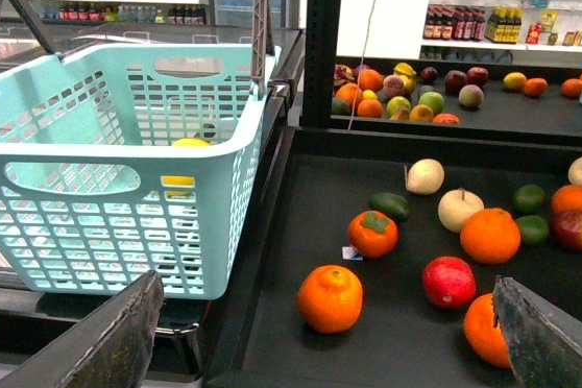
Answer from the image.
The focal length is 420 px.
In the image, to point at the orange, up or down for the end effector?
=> Down.
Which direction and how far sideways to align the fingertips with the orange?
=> Right 43 mm.
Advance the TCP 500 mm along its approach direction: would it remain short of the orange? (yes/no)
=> No.
